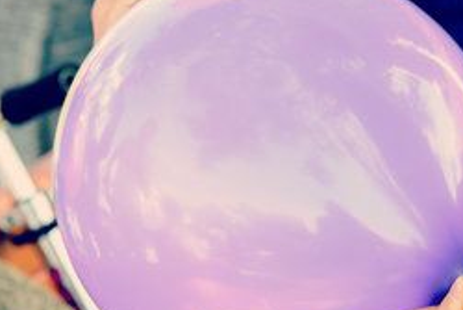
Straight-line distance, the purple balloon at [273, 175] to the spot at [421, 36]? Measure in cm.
14.6 cm
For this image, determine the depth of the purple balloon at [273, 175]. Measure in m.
0.785 m
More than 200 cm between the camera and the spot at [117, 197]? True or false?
False
